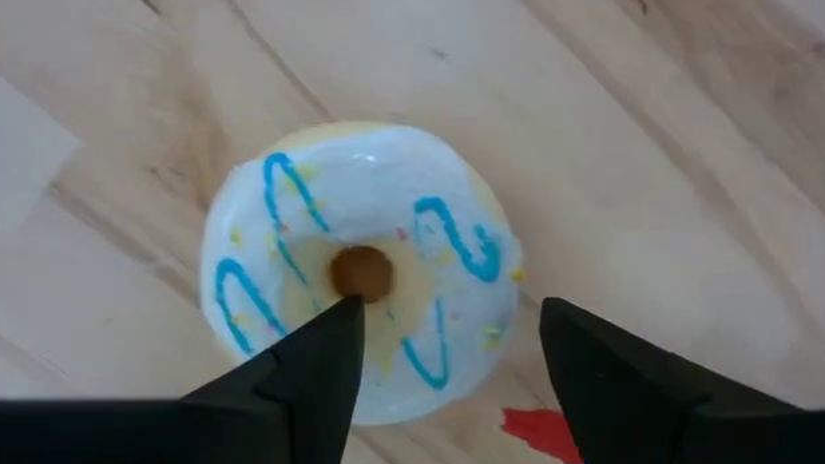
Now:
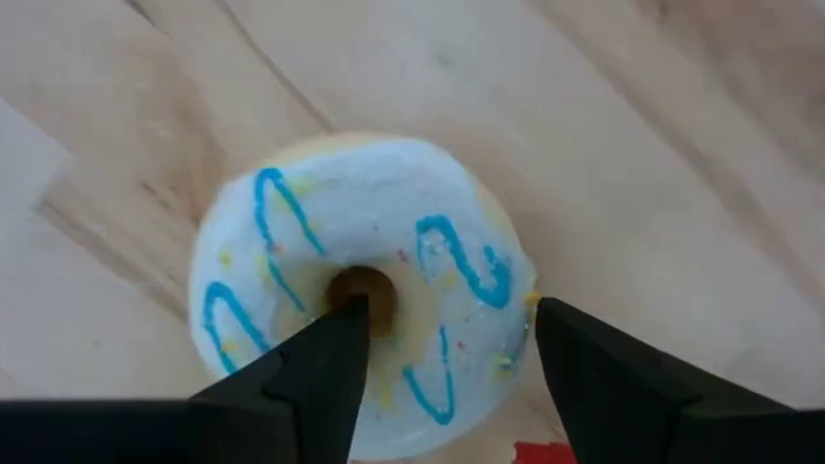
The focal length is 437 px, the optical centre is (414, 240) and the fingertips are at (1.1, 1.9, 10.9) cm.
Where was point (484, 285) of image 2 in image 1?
[476, 261]
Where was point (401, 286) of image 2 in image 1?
[399, 262]
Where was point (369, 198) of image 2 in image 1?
[371, 181]
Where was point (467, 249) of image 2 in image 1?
[460, 228]
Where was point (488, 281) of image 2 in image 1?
[479, 257]
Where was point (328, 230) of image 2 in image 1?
[332, 210]
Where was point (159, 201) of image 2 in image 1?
[165, 185]
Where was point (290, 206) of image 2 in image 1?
[298, 188]
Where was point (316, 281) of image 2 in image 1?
[320, 257]
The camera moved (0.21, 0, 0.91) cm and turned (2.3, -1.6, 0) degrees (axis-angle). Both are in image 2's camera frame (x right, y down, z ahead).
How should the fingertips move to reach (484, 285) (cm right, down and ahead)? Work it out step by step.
Match in image 1: (476, 261)
Lens distortion: small
Corrected for the turn = (476, 261) rotated by (-2.3, 1.6, 0) degrees = (489, 279)
Parallax in y = 279 - 285 = -6 px, too small to triangulate
Estimated depth ≈ 9.6 cm
Right of the camera = (x - centre x) × depth / focal length = (484 - 414) × 9.6 / 437 = 1.5 cm
Down from the camera = (y - centre y) × depth / focal length = (285 - 240) × 9.6 / 437 = 1.0 cm
From the fingertips = (right, down, depth) - fingertips = (1.5, 1.0, 9.6) - (1.1, 1.9, 10.9) = (0.4, -0.9, -1.3) cm
If I closed now, would that point be between the fingertips? maybe
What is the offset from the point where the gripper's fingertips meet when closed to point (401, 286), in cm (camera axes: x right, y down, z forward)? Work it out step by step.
Match in image 1: (399, 262)
Lens distortion: small
Corrected for the turn = (399, 262) rotated by (-2.3, 1.6, 0) degrees = (411, 280)
Parallax in x = 411 - 401 = 10 px
Pixels from centre = 411 - 414 = -3 px
Depth = (focal length × move right - pixels from centre × move ahead) / parallax = (437 × 0.21 - (-3) × 0.91) / 10 = (91.77 - (-2.73)) / 10 = 94.5 / 10 = 9.4 cm
Right of the camera = (x - centre x) × depth / focal length = (401 - 414) × 9.4 / 437 = -0.3 cm
Down from the camera = (y - centre y) × depth / focal length = (286 - 240) × 9.4 / 437 = 1.0 cm
From the fingertips = (right, down, depth) - fingertips = (-0.3, 1.0, 9.4) - (1.1, 1.9, 10.9) = (-1.4, -0.9, -1.5) cm
If I closed now, would that point be between the fingertips? maybe
